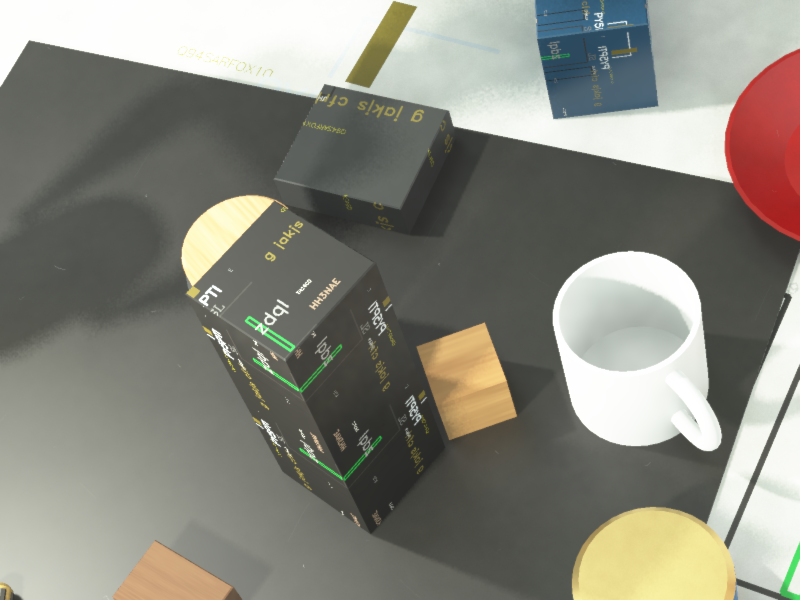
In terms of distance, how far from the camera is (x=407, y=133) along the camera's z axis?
1.132m

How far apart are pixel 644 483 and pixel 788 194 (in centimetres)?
20.6

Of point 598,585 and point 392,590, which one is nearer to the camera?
point 598,585

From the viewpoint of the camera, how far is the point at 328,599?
1.002 metres

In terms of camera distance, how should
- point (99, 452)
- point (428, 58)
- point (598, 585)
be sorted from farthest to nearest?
point (428, 58), point (99, 452), point (598, 585)

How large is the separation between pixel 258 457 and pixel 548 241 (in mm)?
221

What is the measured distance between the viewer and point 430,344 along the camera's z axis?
3.377 feet

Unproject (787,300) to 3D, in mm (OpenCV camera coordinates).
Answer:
(226, 0, 1049)

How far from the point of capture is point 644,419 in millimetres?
989

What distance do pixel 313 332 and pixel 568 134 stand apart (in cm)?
34.1

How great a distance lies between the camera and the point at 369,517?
100.6 cm

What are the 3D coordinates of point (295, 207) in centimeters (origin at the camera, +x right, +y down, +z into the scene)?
(-6.7, -6.0, 115.5)

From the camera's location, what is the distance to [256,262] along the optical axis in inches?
35.11

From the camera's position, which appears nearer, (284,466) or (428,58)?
(284,466)

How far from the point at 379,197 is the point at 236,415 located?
16.1 cm

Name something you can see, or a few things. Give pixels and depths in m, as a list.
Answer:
- block (467, 381): 1.011 m
- box (320, 363): 0.883 m

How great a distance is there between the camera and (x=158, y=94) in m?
1.231

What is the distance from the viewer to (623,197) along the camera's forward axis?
1.109 m
